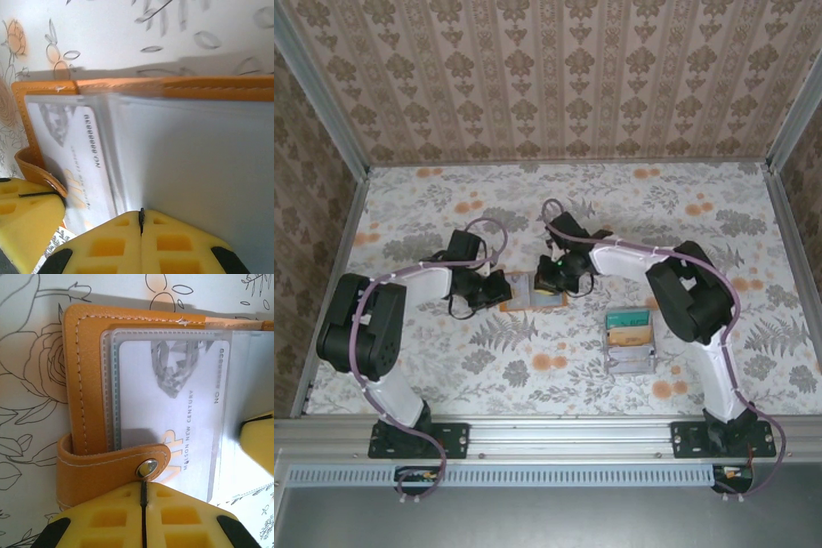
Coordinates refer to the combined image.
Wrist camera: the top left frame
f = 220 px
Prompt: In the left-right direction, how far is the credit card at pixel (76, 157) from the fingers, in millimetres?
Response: Left by 32mm.

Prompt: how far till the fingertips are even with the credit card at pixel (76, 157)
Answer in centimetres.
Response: 2.7cm.

